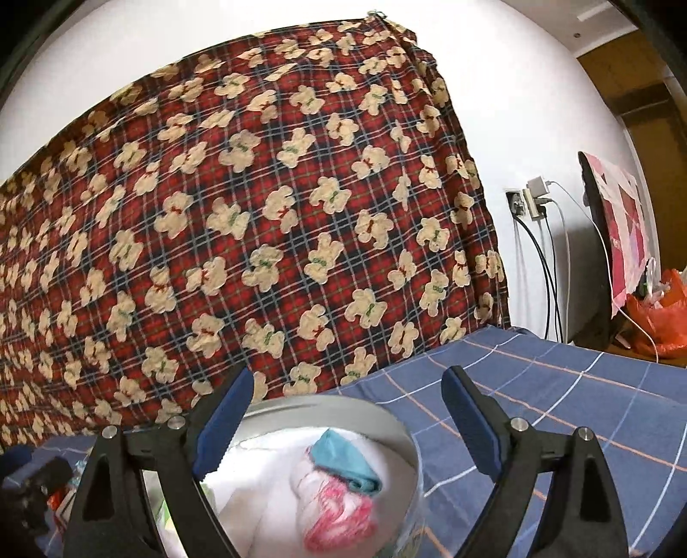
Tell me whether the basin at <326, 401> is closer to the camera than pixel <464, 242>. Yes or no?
yes
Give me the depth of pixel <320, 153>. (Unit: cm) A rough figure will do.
I'd estimate 44 cm.
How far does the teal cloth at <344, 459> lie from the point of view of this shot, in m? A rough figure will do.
Its depth is about 0.19 m.
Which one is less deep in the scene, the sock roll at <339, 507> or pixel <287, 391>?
That would be the sock roll at <339, 507>.
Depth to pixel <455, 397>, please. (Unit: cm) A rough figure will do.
Looks like 9 cm.
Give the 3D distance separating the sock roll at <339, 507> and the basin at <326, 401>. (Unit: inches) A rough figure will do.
roughly 6 in
